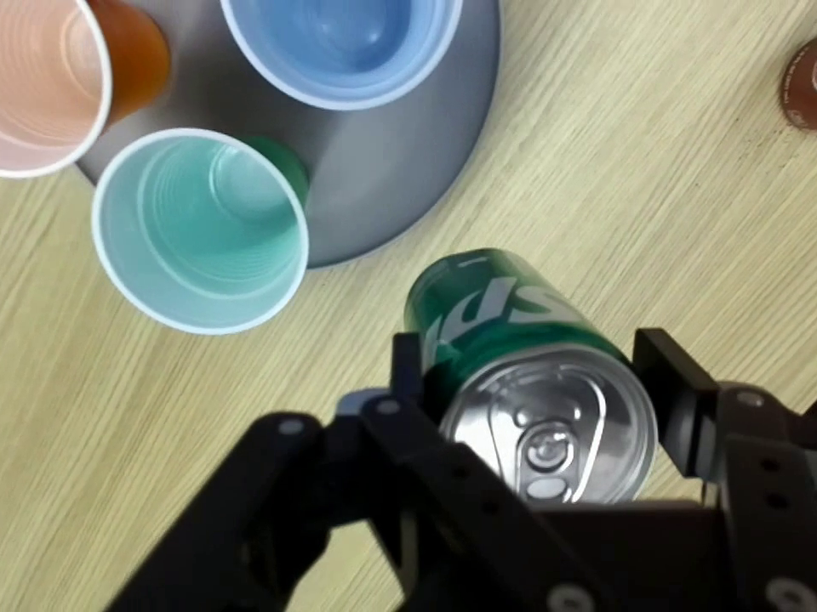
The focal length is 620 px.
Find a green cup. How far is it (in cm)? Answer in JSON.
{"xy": [202, 229], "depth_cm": 33.0}
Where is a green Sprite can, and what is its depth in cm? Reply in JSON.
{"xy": [499, 318], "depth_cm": 16.4}
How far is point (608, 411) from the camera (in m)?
0.151
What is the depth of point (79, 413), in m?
0.446
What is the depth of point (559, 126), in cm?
37.5
